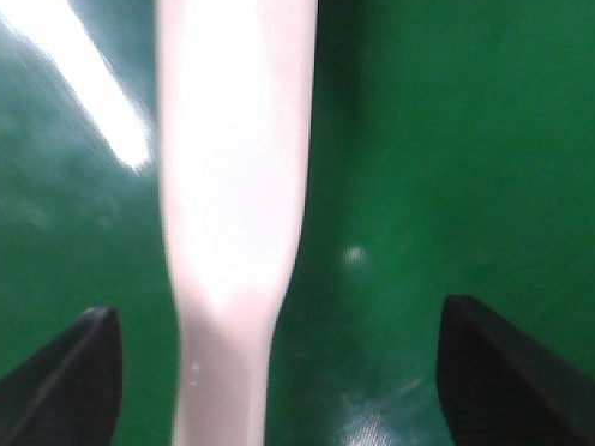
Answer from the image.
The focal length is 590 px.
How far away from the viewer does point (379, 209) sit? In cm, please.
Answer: 21.0 centimeters.
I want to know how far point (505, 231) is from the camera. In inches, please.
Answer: 8.4 inches.
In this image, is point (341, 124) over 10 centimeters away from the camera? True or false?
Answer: True.
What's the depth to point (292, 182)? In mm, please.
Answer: 153 millimeters.
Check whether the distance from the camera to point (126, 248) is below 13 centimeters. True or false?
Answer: False.
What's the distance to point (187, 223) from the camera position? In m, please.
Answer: 0.152 meters.
